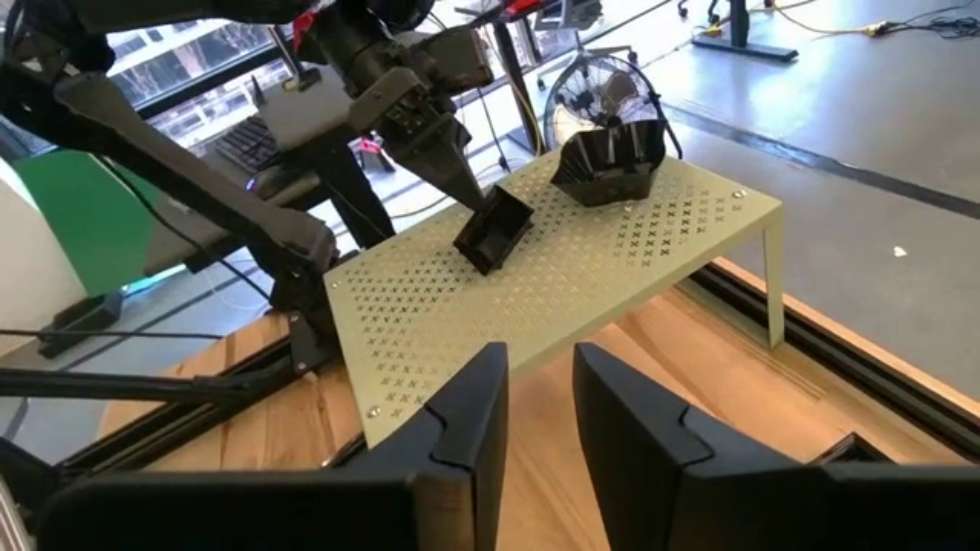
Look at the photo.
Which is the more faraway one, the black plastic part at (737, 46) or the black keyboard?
the black plastic part
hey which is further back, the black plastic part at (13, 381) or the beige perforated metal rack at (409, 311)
the black plastic part
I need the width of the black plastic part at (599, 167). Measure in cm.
about 9.0cm
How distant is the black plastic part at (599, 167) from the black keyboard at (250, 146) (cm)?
about 94.7cm
